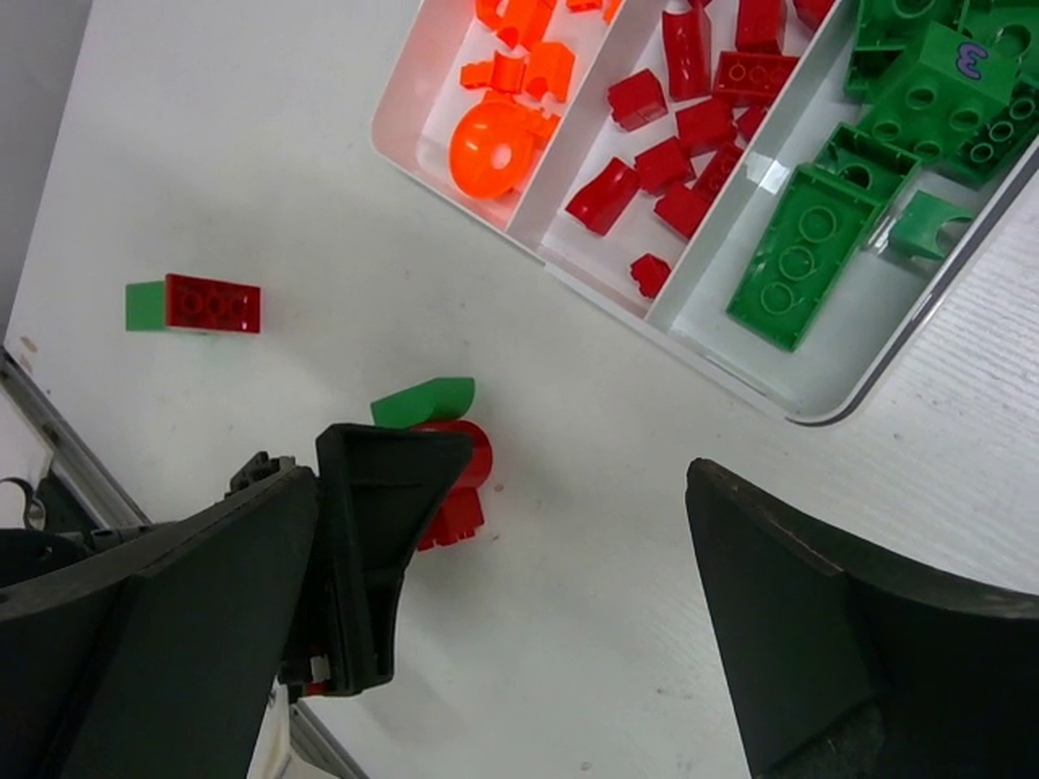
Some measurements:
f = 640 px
### If the photo were rotated 360 degrees, which side would the white tray at (885, 296) end up on, left or right?
Right

### If arms enter from the left and right edges of the photo and the nearer arm always does the grasp, should the right arm take the white tray at (885, 296)?
Yes

